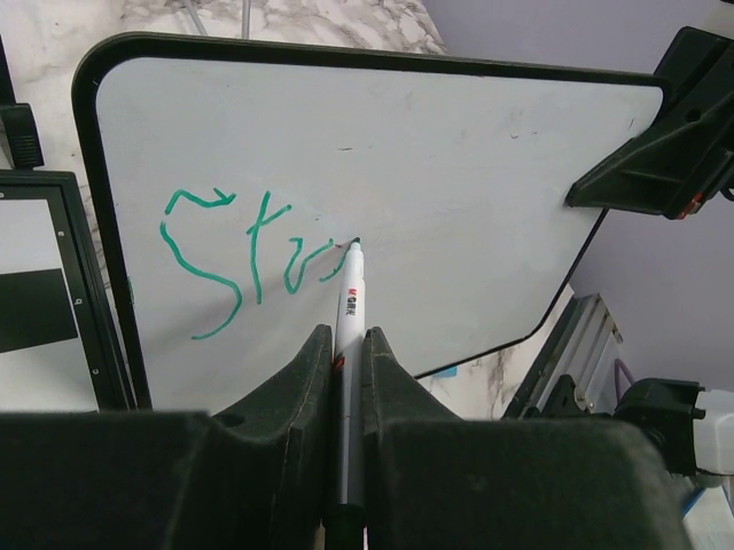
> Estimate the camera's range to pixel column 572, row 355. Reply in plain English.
Depth: 607 mm.
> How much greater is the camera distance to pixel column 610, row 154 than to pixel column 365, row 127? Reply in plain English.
Pixel column 610, row 154 sits 96 mm further back.
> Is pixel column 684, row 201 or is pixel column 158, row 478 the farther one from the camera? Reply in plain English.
It would be pixel column 684, row 201.
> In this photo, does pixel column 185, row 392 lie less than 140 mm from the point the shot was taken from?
no
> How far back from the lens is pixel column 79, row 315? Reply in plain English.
216 mm from the camera.
